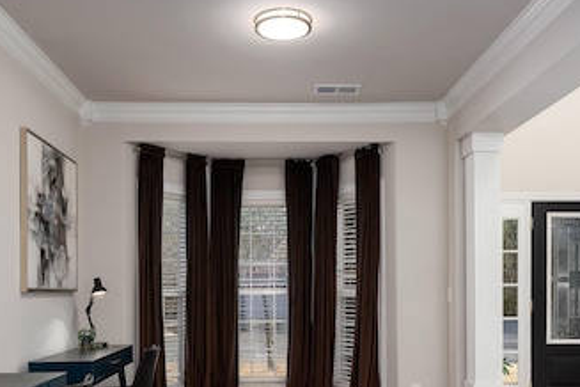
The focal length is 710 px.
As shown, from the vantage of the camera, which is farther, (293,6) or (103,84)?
(103,84)

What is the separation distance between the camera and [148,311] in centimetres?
596

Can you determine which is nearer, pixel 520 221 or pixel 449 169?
pixel 449 169

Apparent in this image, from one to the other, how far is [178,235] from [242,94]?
1642 millimetres

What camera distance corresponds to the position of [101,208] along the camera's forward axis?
595 cm

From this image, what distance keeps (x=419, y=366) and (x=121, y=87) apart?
3.31 metres

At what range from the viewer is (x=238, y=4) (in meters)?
3.91

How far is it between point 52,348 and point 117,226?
4.31 ft

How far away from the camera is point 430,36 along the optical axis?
4.46 meters

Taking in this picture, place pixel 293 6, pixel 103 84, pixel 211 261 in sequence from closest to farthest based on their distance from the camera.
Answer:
pixel 293 6 → pixel 103 84 → pixel 211 261

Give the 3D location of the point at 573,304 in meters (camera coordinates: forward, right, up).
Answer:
(7.11, 2.83, -1.11)

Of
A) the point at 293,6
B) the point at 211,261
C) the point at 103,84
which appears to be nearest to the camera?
the point at 293,6

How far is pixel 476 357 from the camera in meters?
5.38

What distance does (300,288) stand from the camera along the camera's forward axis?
6627mm

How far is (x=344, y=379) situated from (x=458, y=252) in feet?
5.64

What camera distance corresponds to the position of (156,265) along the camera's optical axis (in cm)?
614

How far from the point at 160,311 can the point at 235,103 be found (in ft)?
6.13

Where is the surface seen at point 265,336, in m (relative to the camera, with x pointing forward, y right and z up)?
(6.84, -0.24, -1.39)

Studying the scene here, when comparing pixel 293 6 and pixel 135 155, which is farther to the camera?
pixel 135 155

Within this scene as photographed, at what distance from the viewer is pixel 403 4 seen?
156 inches

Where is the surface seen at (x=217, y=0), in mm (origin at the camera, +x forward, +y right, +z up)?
(3862, -385, 1008)

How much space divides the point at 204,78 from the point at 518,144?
3.51 meters

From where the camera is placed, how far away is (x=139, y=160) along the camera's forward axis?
6227mm
